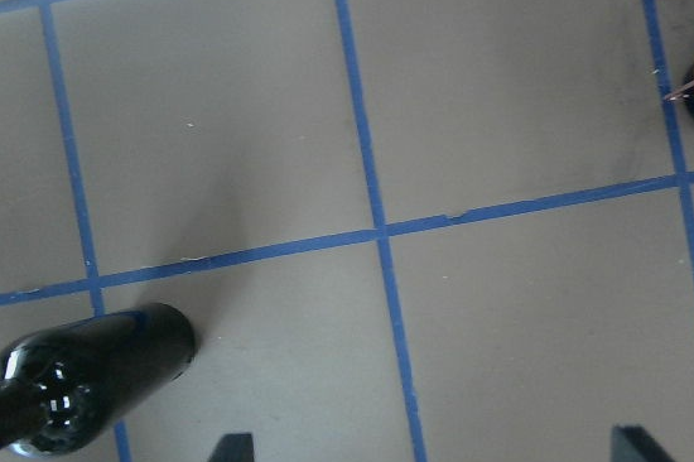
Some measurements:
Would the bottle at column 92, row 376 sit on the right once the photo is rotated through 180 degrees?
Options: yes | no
yes

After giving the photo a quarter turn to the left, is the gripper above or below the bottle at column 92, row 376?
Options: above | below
above

